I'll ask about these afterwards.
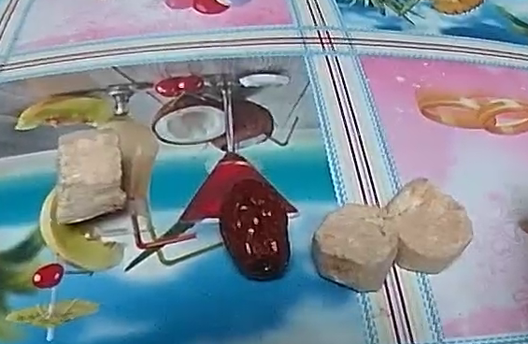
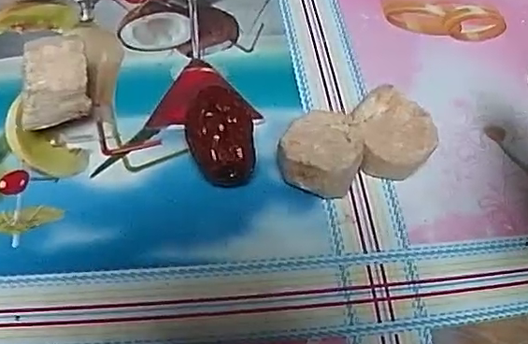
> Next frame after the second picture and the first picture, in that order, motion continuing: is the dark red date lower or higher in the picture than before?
Lower
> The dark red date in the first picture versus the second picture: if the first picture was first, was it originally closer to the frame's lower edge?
Yes
